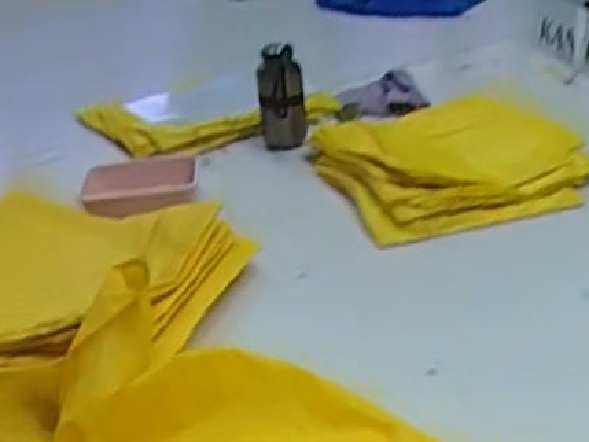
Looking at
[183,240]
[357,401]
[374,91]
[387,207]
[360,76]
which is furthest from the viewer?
[360,76]

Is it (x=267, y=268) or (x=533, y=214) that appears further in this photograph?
(x=533, y=214)

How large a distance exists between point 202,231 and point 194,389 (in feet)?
0.963

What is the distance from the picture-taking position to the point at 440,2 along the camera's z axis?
270.4 cm

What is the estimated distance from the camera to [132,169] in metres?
1.133

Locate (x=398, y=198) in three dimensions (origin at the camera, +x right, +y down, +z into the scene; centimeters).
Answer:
(14.1, -3.1, 107.9)

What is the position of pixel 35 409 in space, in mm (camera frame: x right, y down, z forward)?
(-235, 171, 728)

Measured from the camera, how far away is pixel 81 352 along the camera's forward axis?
0.753 meters

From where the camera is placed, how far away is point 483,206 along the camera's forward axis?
1.087 meters

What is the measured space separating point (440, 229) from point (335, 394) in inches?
15.67

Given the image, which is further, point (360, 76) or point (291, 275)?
point (360, 76)

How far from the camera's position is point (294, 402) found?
0.697m

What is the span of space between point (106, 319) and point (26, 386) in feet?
0.307

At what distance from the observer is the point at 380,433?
0.678m

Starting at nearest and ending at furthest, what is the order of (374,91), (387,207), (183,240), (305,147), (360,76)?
(183,240)
(387,207)
(305,147)
(374,91)
(360,76)

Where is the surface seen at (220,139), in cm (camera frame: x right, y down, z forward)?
(-12.5, -13.8, 134.8)

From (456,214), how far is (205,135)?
0.459 metres

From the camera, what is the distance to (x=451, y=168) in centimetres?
118.3

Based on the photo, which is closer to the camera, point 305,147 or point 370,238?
point 370,238

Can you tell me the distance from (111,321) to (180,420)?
0.378ft

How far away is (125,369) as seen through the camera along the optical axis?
2.536 ft

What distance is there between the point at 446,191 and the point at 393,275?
0.162 metres

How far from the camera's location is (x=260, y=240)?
3.180 ft
